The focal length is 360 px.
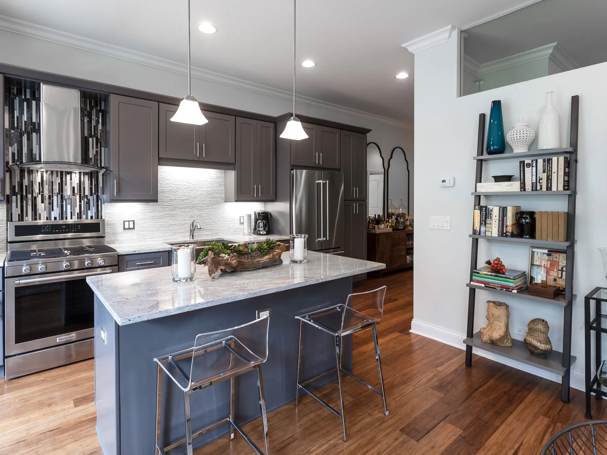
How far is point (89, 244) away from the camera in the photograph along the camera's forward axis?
3528 millimetres

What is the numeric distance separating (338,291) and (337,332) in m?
0.57

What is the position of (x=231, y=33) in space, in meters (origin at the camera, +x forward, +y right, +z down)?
(3.33, -0.66, -1.77)

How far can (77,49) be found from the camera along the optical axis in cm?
349

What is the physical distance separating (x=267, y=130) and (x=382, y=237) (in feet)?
9.13

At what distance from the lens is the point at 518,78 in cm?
291

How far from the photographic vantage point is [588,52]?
2.72 metres

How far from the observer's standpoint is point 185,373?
1.62m

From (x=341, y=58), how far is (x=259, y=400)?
11.2 feet

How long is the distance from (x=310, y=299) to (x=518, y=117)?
213cm

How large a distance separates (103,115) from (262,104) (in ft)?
6.59

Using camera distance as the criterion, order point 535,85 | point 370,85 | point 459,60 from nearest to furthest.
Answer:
point 535,85, point 459,60, point 370,85

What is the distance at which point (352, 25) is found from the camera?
3.18 meters

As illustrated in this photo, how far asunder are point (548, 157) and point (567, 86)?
50 cm

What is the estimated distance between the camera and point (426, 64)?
3.40 metres

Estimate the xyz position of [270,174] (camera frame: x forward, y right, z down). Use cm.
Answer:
(466, -43, -69)

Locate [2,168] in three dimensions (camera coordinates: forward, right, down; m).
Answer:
(2.90, -2.39, -0.47)

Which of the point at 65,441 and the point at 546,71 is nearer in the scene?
the point at 65,441

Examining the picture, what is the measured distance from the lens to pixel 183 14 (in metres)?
2.99

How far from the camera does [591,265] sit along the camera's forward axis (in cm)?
247

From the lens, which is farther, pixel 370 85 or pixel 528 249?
pixel 370 85

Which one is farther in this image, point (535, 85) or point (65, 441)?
point (535, 85)

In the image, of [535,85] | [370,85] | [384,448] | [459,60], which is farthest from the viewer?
[370,85]
